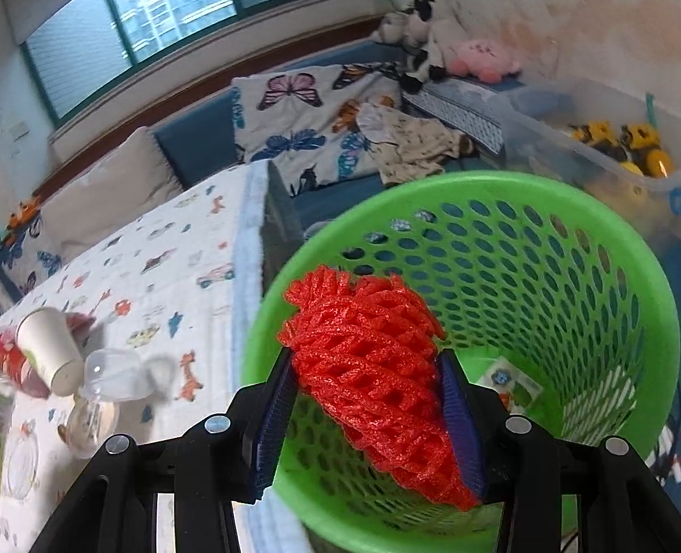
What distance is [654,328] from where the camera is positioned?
0.416 feet

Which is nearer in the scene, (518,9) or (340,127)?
(518,9)

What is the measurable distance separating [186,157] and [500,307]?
120.8 cm

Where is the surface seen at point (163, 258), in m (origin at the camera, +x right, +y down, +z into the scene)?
(-0.234, -0.022, 0.420)

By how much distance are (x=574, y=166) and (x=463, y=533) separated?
57.4 cm

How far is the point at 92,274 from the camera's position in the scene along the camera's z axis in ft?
1.572

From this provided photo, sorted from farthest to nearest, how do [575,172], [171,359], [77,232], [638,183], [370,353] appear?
[77,232]
[575,172]
[638,183]
[171,359]
[370,353]

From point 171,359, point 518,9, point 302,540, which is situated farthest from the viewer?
point 518,9

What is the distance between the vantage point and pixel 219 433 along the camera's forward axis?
0.073 meters

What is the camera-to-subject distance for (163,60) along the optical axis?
145.7cm

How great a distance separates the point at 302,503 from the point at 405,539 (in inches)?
2.12

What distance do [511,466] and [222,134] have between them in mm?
1302

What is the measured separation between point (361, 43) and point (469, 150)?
638 mm

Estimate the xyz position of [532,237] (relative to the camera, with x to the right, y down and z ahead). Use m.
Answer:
(0.155, -0.031, 0.251)

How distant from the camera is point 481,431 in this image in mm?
73

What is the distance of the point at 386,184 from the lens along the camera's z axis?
935 mm

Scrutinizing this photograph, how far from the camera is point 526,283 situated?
287 mm

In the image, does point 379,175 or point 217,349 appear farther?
point 379,175

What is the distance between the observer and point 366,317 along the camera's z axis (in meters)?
0.117

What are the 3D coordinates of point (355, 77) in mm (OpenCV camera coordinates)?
(41, -676, 1053)

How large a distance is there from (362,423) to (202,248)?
0.356 metres

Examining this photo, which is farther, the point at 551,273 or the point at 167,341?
the point at 167,341

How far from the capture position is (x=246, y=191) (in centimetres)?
47.5
